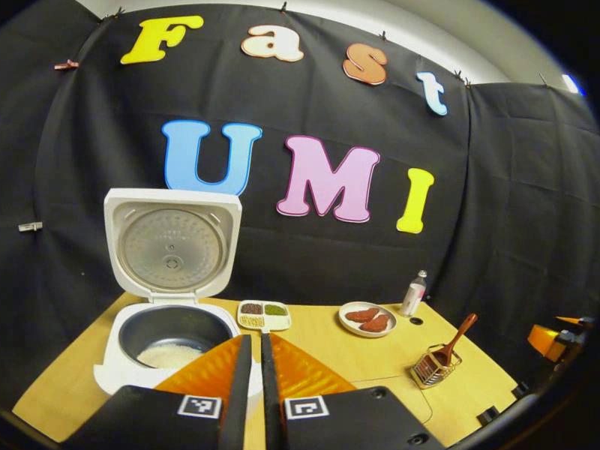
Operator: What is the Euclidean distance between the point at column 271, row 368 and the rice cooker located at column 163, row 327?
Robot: Around 42.7 centimetres.
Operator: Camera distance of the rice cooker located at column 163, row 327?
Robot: Around 39.3 centimetres.
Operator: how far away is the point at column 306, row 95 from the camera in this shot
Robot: Around 72.1 centimetres.
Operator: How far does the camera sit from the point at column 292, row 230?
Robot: Around 83.6 centimetres.
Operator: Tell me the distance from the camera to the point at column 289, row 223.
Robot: Around 82.7 centimetres.
